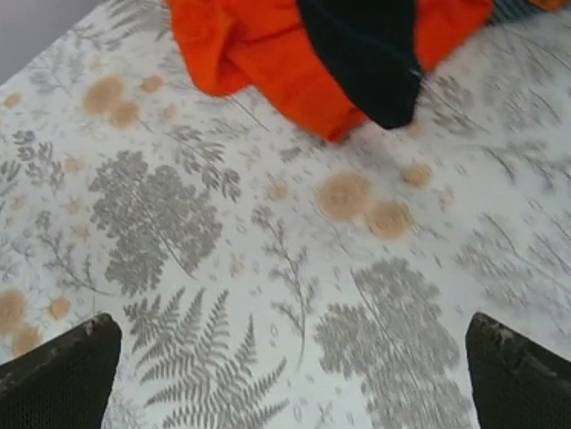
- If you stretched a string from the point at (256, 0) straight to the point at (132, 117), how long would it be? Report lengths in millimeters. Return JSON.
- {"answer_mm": 153}
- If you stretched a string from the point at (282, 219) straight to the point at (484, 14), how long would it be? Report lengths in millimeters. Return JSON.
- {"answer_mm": 214}
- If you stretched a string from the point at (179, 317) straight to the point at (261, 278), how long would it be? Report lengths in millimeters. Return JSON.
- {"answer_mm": 69}
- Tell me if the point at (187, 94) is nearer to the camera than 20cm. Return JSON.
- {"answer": false}
